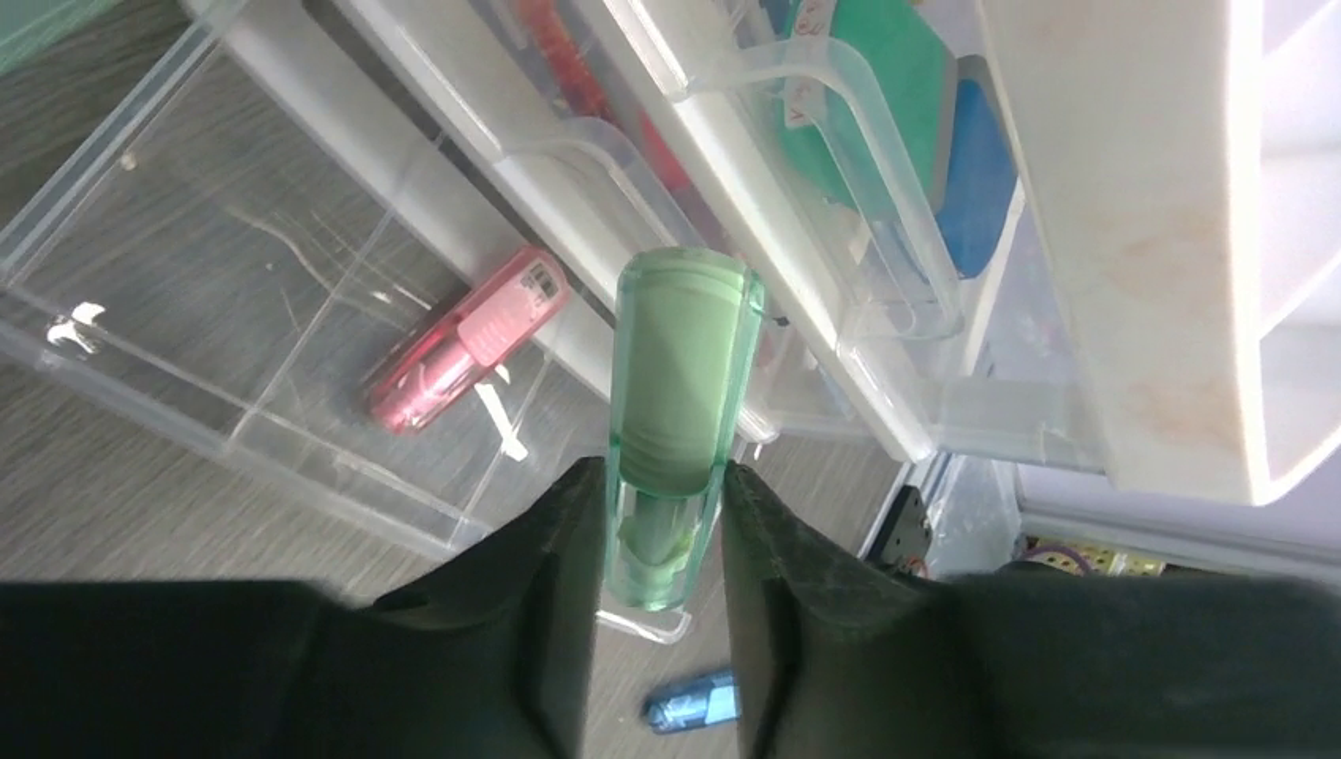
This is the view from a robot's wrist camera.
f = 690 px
teleop here, will the green pen at 691,293 fit between the pads at 0.05 m open? Return a boolean.
Answer: True
Calculate the distance from the green pen at 691,293 to the pink pen at 472,339. Report lengths in meters. Round it.
Answer: Approximately 0.13 m.
As seen in the photo, which lies farther from the camera: the barcode label at 538,280 or the green pen at 691,293?
Answer: The barcode label is the more distant one.
